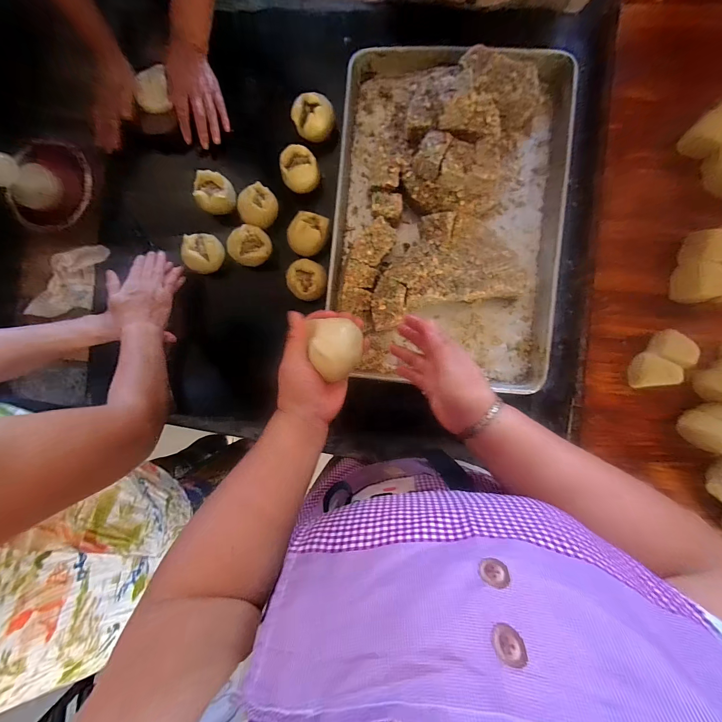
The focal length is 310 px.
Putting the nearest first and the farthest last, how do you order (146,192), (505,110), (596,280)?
(505,110)
(596,280)
(146,192)

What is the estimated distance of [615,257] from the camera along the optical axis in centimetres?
60.0

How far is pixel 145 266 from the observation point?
588 millimetres

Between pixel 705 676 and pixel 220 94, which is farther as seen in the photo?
pixel 220 94

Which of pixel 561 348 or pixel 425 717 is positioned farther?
pixel 561 348

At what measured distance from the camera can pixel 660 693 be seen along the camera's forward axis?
137mm

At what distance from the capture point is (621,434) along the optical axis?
55.7cm

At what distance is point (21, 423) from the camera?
0.277 metres

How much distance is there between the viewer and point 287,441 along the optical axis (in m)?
0.338

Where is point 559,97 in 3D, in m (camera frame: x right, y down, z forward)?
(0.367, -0.488, 0.579)

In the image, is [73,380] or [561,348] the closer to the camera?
[561,348]

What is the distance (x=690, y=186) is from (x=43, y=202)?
1.200 metres

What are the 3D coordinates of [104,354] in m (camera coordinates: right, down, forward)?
(-0.567, -0.014, 0.691)

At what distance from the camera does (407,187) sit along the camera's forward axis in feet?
1.874

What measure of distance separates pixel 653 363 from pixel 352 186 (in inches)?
24.34

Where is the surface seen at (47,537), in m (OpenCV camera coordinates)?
(-0.344, 0.194, 0.344)

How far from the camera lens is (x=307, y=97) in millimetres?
578

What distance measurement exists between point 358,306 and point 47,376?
719mm

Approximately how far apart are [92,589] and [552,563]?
1.745ft

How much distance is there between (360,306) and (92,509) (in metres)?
0.488

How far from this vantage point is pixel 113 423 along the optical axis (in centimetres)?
36.1

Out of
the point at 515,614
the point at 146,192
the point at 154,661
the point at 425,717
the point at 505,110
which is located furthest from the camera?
the point at 146,192

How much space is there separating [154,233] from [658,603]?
0.914 m
